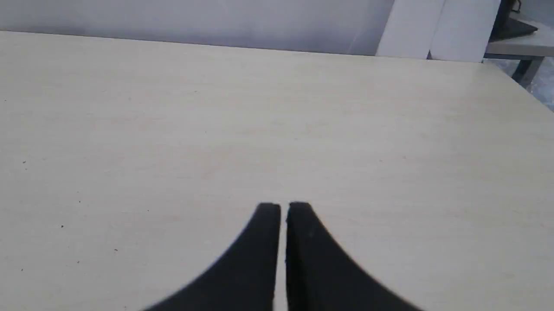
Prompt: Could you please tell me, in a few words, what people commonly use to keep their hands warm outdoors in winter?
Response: Gloves or mittens

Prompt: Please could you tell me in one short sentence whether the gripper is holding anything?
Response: The gripper is empty.

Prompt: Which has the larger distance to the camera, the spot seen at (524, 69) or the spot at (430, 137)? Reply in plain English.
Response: The spot seen at (524, 69) sits farther back.

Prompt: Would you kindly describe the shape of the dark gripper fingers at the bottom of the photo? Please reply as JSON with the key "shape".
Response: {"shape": "tapered"}

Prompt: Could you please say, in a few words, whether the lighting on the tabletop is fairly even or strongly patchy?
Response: Fairly even

